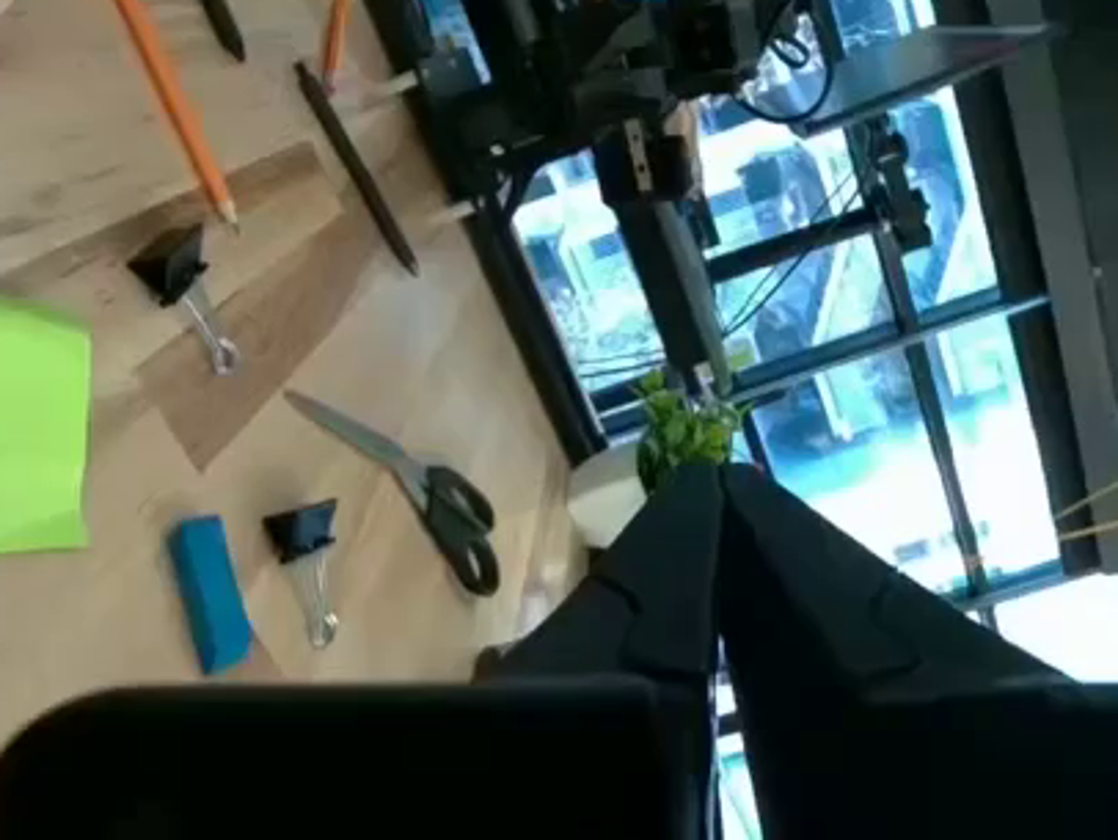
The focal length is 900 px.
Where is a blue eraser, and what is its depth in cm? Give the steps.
Position in the image: (221, 629)
Opposite edges: (190, 519), (231, 665)
Size in the image = √((231 − 190)² + (665 − 519)²) = 152 px
Physical size ≈ 4.9 cm
Distance from the camera = focal length × physical size / size in the image = 900 × 4.9 / 152 = 29.0 cm
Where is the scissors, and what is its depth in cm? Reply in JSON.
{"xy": [447, 499], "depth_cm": 50.5}
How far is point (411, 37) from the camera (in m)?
0.686
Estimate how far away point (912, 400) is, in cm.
323.7
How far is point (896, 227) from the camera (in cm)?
141.0
